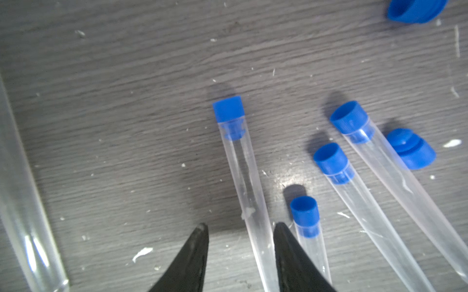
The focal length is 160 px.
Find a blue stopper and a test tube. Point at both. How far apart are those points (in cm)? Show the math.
Blue stopper: at (416, 153), depth ≈ 8.8 cm
Test tube: at (228, 107), depth ≈ 8.4 cm
Offset across the image ≈ 10.4 cm
Depth offset = 8.8 - 8.4 = 0.4 cm
Distance = √(offset across the image² + depth offset²) = √(10.4² + 0.4²) = 10.4 cm
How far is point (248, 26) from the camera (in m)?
0.086
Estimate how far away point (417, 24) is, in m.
0.088
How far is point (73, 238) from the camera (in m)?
0.104
